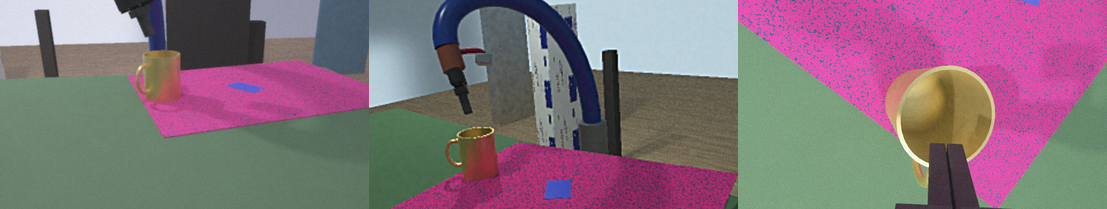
Is the mug at pixel (940, 112) less than 17cm from the camera?
(A) Yes
(B) No
(B)
Between the mug at pixel (940, 112) and pixel (1000, 198), what's the distance?
(A) 18cm
(B) 10cm
(C) 5cm
(A)
Tell me how far into the scene pixel (805, 54) sits, measured from the camera.
(A) 99cm
(B) 47cm
(C) 10cm
(D) 22cm
(D)
Which would the camera see as farther away: pixel (1000, 198) or pixel (810, 71)?
(A) pixel (810, 71)
(B) pixel (1000, 198)
(B)
Range to pixel (1056, 199)?
(A) 36cm
(B) 17cm
(C) 25cm
(A)
Pixel (1052, 77) is how far from the camera?
(A) 22cm
(B) 32cm
(C) 44cm
(D) 62cm
(B)
depth of pixel (987, 172)
(A) 31cm
(B) 53cm
(C) 161cm
(D) 93cm
(A)
